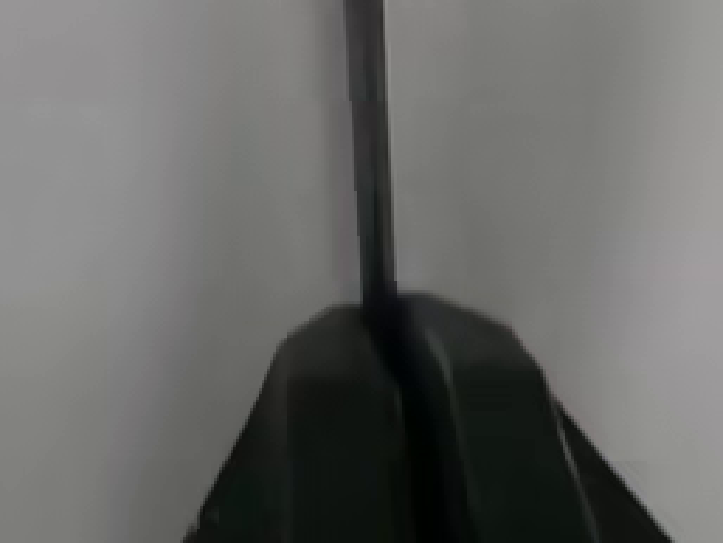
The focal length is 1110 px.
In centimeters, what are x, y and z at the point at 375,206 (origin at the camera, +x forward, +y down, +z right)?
(11.2, -0.7, 0.1)

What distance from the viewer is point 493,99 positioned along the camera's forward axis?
11.4 cm

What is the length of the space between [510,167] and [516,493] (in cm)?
5.6

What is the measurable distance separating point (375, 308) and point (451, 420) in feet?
0.126

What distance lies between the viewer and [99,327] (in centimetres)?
11.0

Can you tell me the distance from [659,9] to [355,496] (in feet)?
0.235

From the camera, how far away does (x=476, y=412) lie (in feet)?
0.233

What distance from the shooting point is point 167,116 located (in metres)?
0.106

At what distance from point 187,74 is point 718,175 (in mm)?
60

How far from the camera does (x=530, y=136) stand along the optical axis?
0.116m

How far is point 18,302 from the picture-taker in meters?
0.108

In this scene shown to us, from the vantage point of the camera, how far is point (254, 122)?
0.108 meters

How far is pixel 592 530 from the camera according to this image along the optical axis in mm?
66

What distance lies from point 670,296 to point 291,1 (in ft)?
0.179

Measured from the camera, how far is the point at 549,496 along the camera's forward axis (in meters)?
0.067

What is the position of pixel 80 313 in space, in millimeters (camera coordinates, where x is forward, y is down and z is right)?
(110, 4, -28)

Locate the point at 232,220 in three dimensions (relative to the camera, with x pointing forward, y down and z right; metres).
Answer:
(0.110, -0.005, -0.013)
